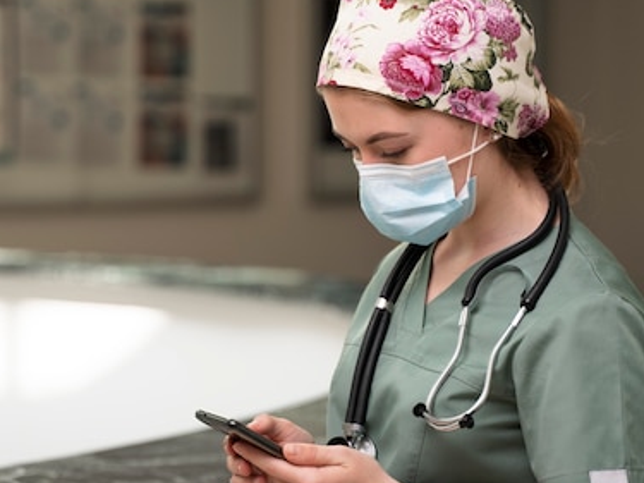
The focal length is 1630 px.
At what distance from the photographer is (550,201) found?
7.02 feet

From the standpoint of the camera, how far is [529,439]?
1.96 metres

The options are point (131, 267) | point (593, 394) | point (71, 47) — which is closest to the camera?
point (593, 394)

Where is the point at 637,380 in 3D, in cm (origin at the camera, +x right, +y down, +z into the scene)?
(37, 16, 193)

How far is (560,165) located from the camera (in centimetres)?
216

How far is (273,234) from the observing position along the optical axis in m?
10.2

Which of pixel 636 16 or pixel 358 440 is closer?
pixel 358 440

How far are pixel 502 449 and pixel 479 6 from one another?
550mm

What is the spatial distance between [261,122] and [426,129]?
26.7 ft

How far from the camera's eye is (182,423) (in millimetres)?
5342

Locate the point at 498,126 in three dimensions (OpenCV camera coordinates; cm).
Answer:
(22, -14, 204)

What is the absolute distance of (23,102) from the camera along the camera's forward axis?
370 inches

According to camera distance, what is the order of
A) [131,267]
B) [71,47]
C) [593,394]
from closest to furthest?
1. [593,394]
2. [131,267]
3. [71,47]

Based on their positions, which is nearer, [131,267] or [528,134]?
[528,134]

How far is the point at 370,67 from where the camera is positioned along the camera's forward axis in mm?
1991

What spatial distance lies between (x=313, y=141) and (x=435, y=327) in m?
8.16

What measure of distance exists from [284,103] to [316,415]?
699cm

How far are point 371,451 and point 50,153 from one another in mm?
7536

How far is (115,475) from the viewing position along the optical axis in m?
2.82

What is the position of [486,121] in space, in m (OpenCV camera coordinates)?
(0.20, -0.15, 2.02)

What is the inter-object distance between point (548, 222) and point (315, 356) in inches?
122

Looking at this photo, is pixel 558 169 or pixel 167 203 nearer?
pixel 558 169

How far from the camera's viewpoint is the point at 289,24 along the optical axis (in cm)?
1010
